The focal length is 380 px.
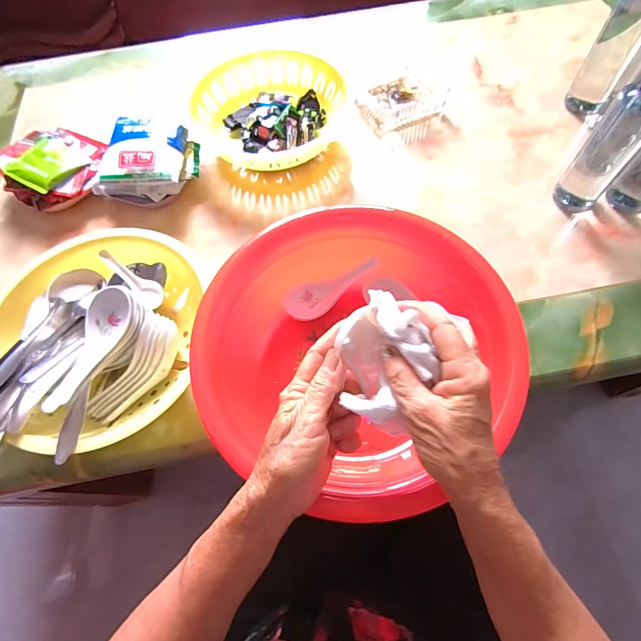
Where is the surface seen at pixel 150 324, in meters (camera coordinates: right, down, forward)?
(-0.184, 0.004, 0.412)

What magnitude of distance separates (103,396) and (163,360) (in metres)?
0.069

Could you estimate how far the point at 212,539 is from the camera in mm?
259

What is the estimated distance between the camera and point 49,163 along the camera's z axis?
1.799 feet

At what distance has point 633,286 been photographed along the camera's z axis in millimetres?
459

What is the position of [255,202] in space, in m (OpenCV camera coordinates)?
(-0.096, -0.174, 0.559)

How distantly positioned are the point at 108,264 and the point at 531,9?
2.848ft

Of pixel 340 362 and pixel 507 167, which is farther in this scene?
pixel 507 167

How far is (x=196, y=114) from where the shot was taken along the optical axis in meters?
0.571

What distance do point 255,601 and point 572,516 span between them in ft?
2.321

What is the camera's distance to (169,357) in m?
0.423

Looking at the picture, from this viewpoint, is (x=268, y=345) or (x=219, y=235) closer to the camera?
(x=268, y=345)

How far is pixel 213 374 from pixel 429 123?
523 millimetres

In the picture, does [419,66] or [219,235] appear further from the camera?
[419,66]

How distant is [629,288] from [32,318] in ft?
2.309

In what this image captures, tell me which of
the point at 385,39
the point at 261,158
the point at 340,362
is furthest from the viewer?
the point at 385,39

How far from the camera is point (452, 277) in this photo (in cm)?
40.4

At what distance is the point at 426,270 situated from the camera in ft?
1.380

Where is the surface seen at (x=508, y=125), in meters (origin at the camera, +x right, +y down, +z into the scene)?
(0.297, -0.308, 0.601)

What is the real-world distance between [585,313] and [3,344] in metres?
0.663

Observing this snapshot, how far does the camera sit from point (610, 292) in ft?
1.501

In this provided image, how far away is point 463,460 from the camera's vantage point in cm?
23.0

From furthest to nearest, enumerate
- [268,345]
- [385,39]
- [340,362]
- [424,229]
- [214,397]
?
[385,39] > [268,345] > [424,229] > [214,397] > [340,362]
